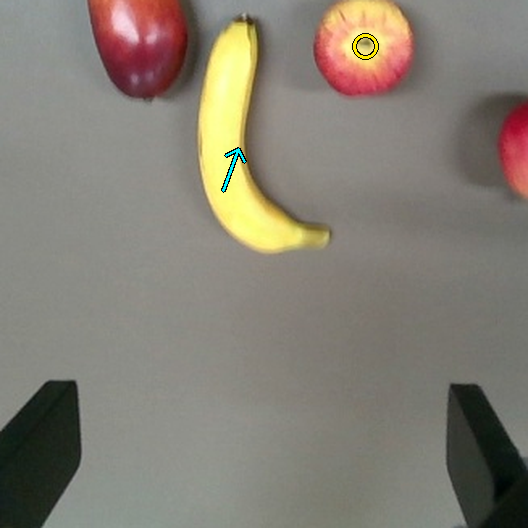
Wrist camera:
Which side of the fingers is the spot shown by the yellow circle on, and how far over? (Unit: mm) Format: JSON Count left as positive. {"left_mm": -53}
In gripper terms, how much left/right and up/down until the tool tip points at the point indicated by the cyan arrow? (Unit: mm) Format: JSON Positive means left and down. {"left_mm": 39, "down_mm": -57}
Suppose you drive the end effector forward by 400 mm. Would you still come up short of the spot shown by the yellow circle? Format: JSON {"value": false}
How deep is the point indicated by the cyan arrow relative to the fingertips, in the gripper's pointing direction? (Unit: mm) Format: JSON {"value_mm": 321}
